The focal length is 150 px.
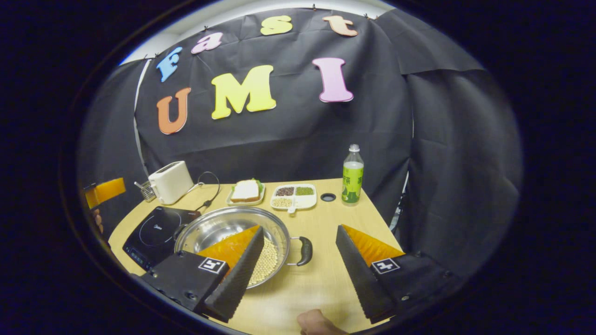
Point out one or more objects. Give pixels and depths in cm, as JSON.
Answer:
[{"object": "pot", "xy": [219, 228], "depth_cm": 32.6}]

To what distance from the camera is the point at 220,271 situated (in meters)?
0.057

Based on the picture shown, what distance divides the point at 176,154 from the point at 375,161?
1185mm

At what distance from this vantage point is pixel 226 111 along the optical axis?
2.199 ft

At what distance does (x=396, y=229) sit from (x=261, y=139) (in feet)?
3.609

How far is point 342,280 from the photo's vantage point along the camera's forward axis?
21.1 cm

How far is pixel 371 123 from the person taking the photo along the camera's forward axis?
2.166 feet

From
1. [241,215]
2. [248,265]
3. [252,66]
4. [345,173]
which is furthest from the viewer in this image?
[252,66]

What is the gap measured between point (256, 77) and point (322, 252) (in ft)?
2.857

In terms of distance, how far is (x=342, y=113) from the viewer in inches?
25.89

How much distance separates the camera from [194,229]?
286 millimetres

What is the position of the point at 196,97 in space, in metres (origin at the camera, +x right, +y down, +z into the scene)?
(-0.594, -0.482, 0.612)

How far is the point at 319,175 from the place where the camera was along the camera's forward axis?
789mm

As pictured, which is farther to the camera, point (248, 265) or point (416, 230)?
point (416, 230)

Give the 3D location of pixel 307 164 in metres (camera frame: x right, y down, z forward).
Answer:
(0.042, -0.040, 0.767)

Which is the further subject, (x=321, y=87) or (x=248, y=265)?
(x=321, y=87)

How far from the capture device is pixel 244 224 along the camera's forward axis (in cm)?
34.4

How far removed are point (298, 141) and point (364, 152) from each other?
0.345 m
